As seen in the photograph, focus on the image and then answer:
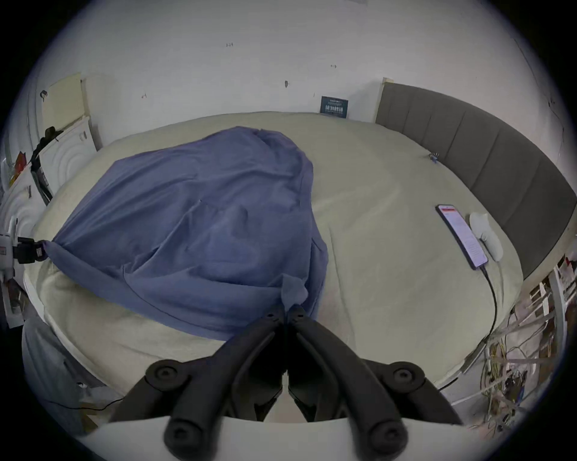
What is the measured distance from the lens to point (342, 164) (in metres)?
0.339

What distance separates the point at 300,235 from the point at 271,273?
5.0 cm

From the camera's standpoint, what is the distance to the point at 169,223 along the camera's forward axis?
19.5 centimetres

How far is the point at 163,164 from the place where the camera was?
26.4 centimetres

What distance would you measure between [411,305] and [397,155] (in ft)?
1.473

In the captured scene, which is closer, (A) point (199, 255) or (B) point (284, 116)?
(A) point (199, 255)

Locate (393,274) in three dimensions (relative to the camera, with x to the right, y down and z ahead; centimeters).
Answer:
(12.8, 5.3, 17.8)

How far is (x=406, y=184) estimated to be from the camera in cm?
30.9

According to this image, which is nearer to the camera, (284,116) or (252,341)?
(252,341)

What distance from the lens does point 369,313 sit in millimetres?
148

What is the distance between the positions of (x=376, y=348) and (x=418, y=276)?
11.2 centimetres

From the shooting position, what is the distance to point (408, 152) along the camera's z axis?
0.438m

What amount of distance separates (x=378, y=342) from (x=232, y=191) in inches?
10.06

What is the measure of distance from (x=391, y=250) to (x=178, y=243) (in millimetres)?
268

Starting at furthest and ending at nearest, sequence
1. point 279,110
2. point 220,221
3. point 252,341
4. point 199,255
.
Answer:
1. point 279,110
2. point 220,221
3. point 199,255
4. point 252,341

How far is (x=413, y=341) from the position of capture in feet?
0.404

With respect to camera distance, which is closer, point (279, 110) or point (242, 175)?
point (242, 175)

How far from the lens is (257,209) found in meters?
0.210

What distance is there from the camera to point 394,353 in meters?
0.118

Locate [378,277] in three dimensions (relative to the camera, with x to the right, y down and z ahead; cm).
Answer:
(10.4, 5.4, 17.5)

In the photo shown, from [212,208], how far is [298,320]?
0.178 meters

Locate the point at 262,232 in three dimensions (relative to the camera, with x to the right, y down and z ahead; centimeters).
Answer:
(-2.9, 0.2, 18.7)

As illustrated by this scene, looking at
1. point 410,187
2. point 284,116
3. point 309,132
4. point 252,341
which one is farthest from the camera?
point 284,116
